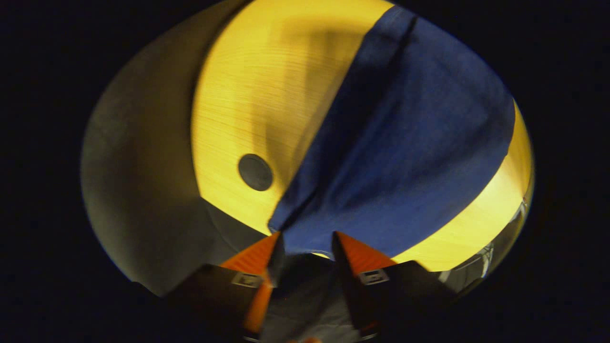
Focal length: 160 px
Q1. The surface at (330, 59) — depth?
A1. ~8.6 centimetres.

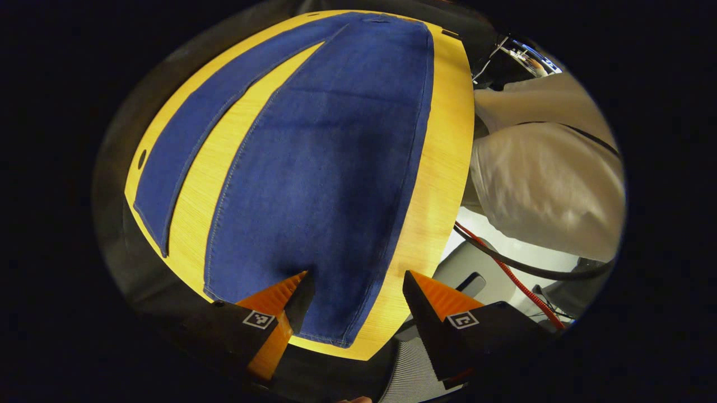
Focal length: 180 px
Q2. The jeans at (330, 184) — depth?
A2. ~14.4 centimetres.

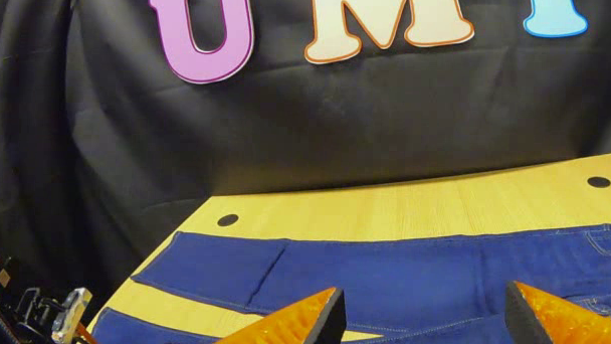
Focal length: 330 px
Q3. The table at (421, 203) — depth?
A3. ~61.1 centimetres.

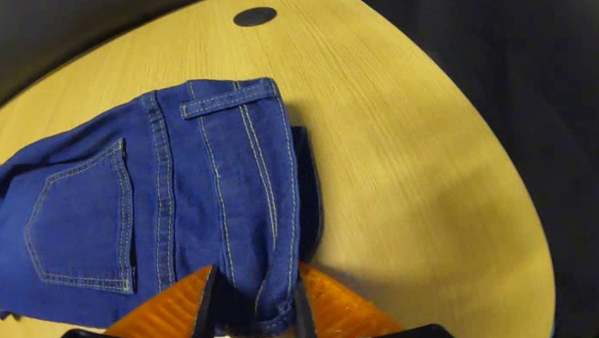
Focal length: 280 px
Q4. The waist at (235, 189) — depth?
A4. ~13.8 centimetres.

